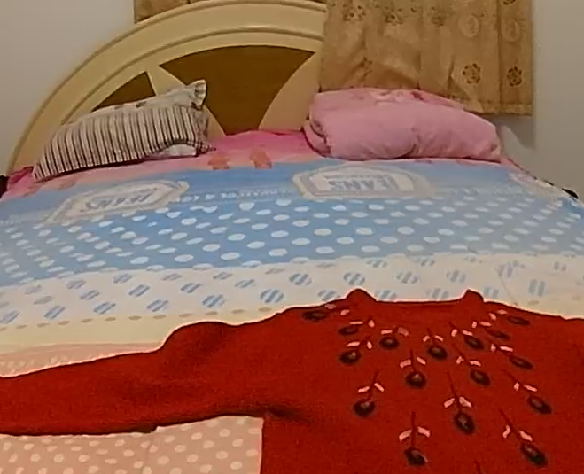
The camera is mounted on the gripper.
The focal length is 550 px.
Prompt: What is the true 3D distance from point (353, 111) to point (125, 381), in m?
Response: 1.33 metres

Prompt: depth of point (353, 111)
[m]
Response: 1.67 metres

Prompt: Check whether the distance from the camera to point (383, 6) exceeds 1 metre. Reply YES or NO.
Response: YES

